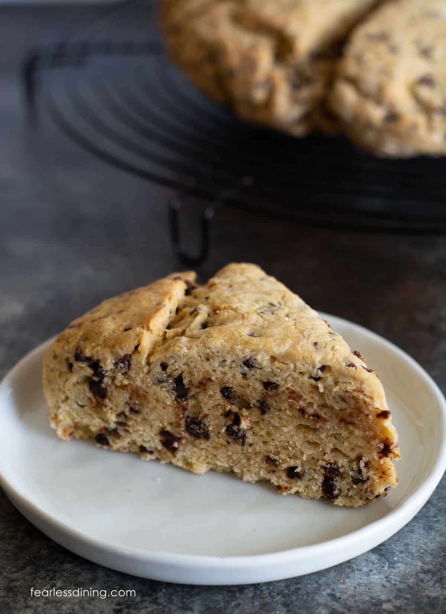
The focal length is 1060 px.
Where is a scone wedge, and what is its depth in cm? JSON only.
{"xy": [225, 386], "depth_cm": 31.0}
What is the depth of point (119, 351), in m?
0.314
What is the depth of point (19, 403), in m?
0.336
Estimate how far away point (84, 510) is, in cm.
30.1
